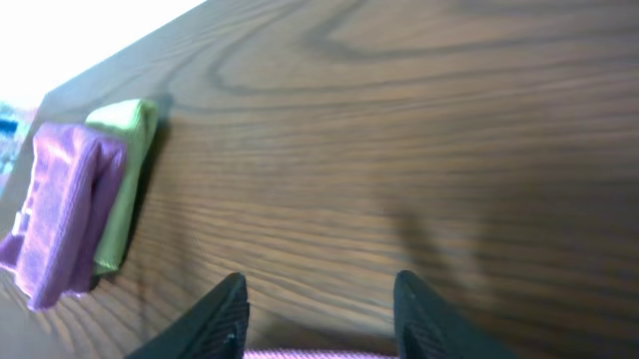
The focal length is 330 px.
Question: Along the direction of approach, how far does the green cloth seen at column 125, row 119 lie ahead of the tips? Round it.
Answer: 21 cm

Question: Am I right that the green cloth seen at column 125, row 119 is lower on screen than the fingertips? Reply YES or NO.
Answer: NO

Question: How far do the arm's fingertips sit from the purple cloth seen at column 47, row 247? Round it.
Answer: 26 cm

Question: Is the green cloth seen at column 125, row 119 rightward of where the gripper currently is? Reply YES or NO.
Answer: NO

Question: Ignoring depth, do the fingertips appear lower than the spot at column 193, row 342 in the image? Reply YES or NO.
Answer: NO

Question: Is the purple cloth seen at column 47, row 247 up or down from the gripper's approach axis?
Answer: down

